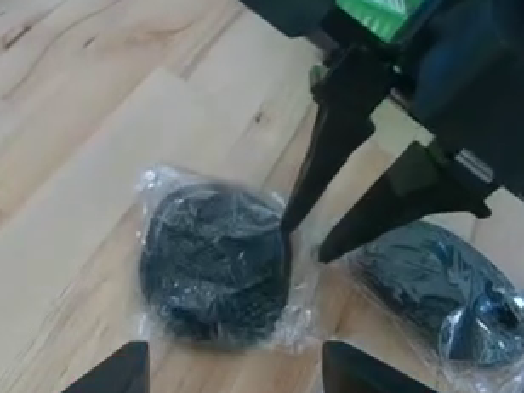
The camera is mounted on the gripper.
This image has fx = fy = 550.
The physical width of the black disc @ (x=215, y=250) comes out to 72 mm.
Along the camera's viewing axis, the black disc @ (x=215, y=250) is 269 mm out.
